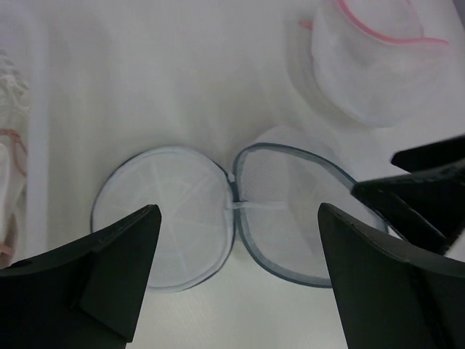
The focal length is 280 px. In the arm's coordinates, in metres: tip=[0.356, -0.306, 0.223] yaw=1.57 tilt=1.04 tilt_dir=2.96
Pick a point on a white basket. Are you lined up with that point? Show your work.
White basket: pixel (23, 33)
Where the gripper would land if lowered straight down: (190, 213)
Offset right in the picture ≈ -0.190 m
Offset up in the picture ≈ 0.196 m
Picture right, in the arm's axes = (cos(yaw), sin(yaw)) = (cos(1.57), sin(1.57)) = (0.001, 1.000)
Picture up, in the arm's axes = (-sin(yaw), cos(yaw)) = (-1.000, 0.001)
Move = offset right · picture right + offset up · picture up = -0.190 · (0.001, 1.000) + 0.196 · (-1.000, 0.001) = (-0.196, -0.190) m
Target = tip + move = (0.356, -0.306) + (-0.196, -0.190) = (0.160, -0.496) m
Distance to move = √((-0.196)² + (-0.190)²) = 0.273 m
Lined up (within 0.02 m)? 0.273 ≥ 0.02, so no
